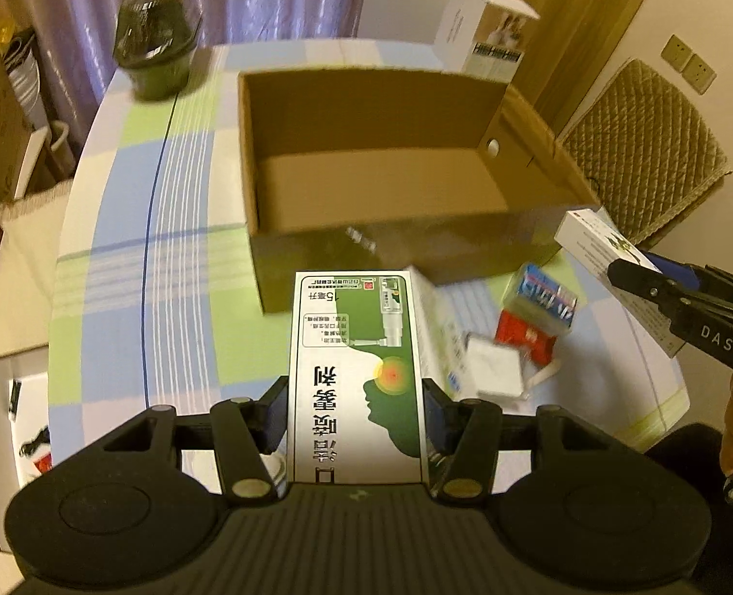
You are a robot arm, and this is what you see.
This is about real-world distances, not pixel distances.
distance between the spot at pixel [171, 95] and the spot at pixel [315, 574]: 58 cm
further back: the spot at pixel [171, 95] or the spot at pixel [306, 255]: The spot at pixel [171, 95]
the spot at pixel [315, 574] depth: 4 cm
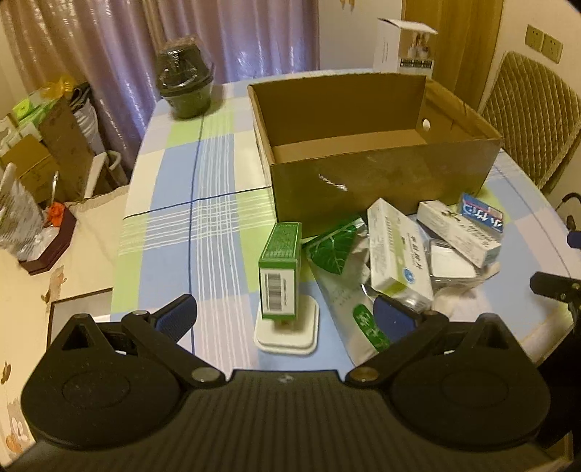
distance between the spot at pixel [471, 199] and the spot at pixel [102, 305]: 76 cm
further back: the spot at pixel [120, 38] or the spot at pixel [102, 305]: The spot at pixel [120, 38]
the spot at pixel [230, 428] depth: 4 cm
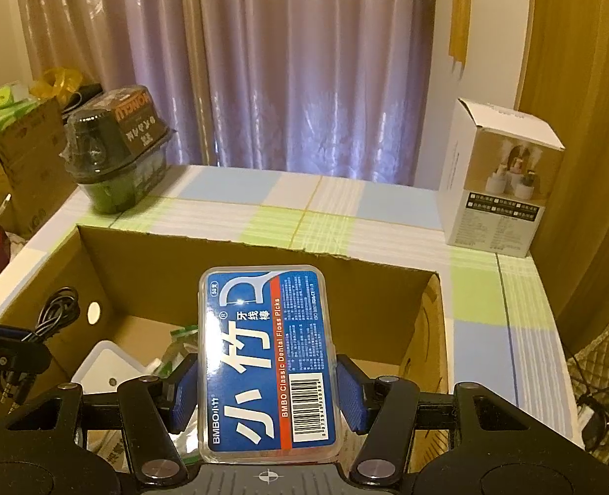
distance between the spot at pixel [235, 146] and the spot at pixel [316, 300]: 142 cm
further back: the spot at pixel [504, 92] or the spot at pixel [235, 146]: The spot at pixel [235, 146]
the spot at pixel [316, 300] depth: 14 cm
